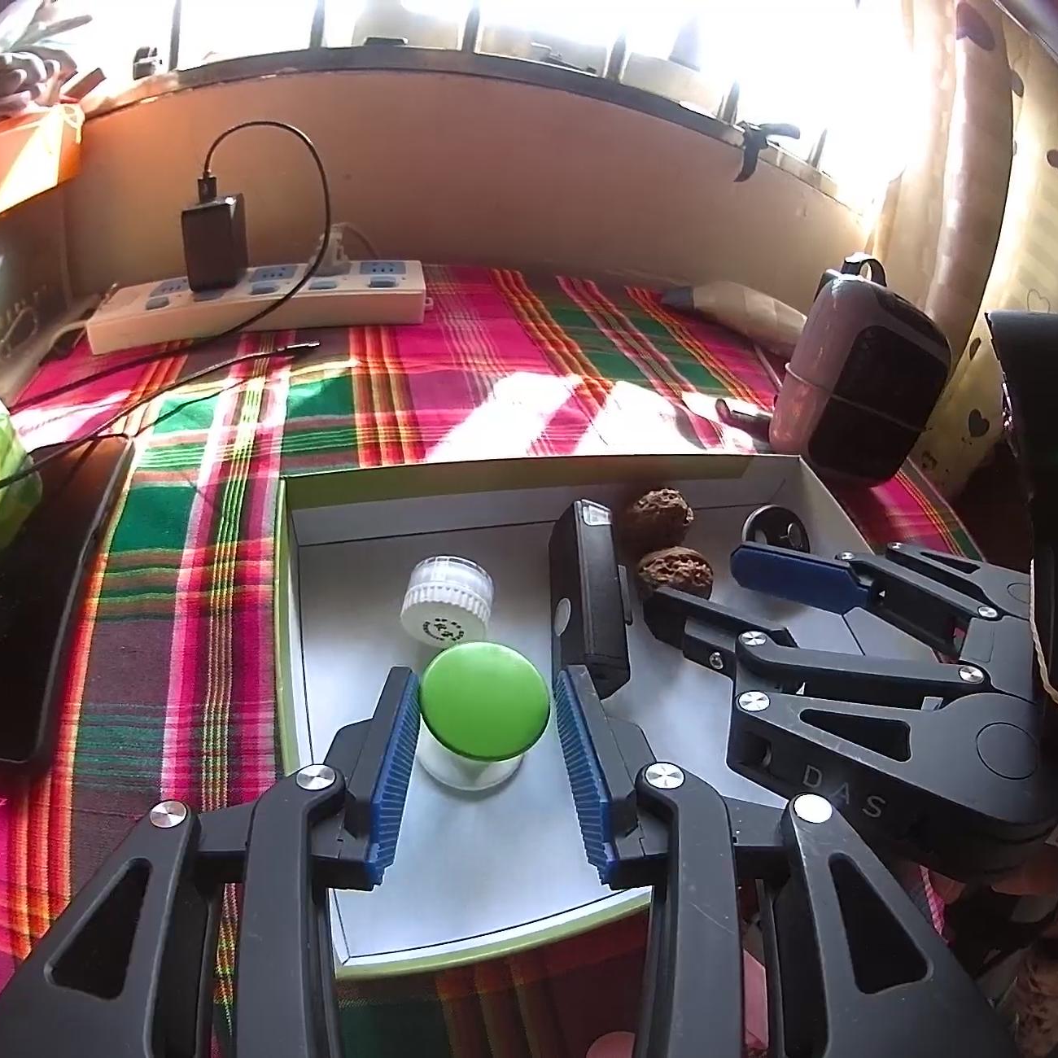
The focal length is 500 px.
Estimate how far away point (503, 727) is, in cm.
10.5
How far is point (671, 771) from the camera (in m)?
0.077
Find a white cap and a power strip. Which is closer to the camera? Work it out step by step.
White cap: pixel (448, 592), depth: about 14.5 cm
Power strip: pixel (376, 291), depth: about 29.3 cm
Compare the depths: 14.5 < 29.3
Answer: white cap
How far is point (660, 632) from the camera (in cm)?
15.9
